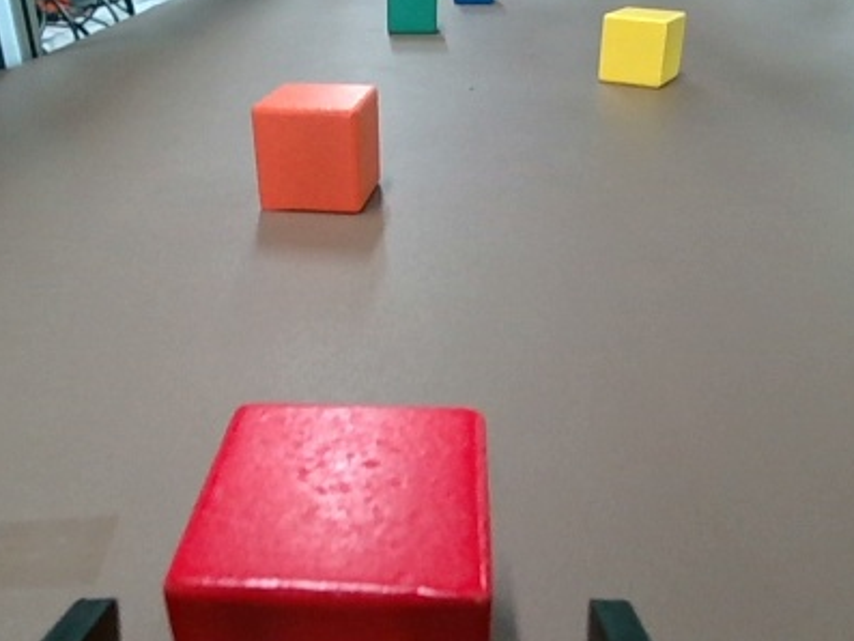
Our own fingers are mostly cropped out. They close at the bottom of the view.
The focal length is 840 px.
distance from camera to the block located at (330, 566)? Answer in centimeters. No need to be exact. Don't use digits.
thirteen centimetres
